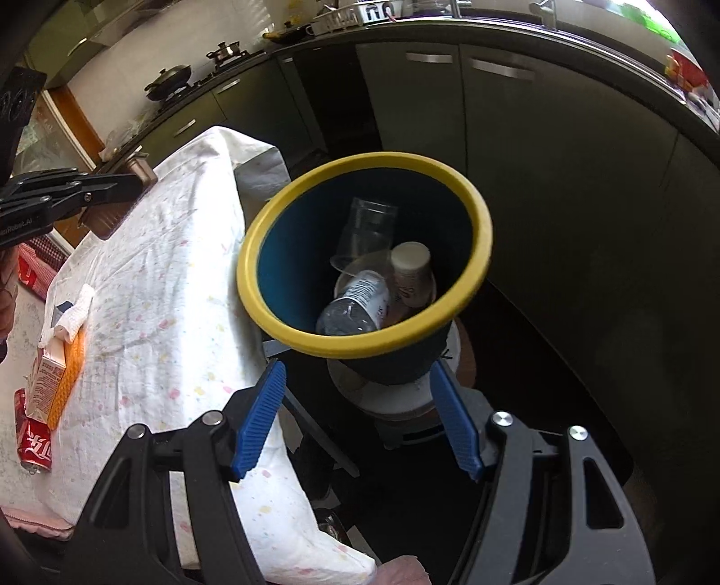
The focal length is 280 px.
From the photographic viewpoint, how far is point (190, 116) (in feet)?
3.467

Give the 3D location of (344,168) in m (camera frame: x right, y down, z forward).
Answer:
(-0.014, -0.147, 0.296)

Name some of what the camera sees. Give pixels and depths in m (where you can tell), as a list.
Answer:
- clear plastic bottle (356, 304)
- clear plastic cup (367, 225)
- white paper cup (411, 266): 0.305 m
- red drink can (34, 443)
- sponge (68, 374)
- small carton (45, 378)

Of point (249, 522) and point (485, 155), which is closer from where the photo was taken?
point (249, 522)

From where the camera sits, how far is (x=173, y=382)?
0.141 metres

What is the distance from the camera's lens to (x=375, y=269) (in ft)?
1.062

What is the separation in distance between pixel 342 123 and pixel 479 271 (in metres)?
1.116

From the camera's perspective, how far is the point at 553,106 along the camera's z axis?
0.266 meters

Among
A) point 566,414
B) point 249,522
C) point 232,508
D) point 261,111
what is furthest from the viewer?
point 261,111

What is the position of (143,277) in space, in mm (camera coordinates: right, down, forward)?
(-212, -18, 215)

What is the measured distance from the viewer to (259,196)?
529 mm

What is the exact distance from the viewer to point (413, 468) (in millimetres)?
638

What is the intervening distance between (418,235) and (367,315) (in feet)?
0.408

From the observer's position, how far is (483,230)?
0.193 metres

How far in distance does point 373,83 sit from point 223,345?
0.807 metres

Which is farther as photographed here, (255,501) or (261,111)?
(261,111)

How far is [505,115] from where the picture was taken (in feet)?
1.210

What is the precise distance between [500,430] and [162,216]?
0.381 meters
